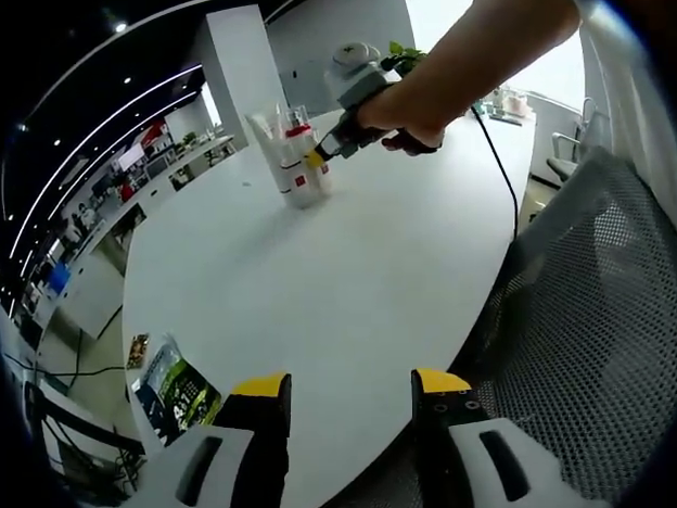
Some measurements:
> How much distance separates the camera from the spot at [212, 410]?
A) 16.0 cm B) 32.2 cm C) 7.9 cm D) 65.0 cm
A) 16.0 cm
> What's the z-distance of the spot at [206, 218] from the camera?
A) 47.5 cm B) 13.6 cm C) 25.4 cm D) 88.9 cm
A) 47.5 cm
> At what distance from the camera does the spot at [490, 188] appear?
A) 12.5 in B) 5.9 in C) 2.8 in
A) 12.5 in
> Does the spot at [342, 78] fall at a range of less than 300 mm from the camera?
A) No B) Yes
B) Yes
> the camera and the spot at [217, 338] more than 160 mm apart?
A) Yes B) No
A) Yes
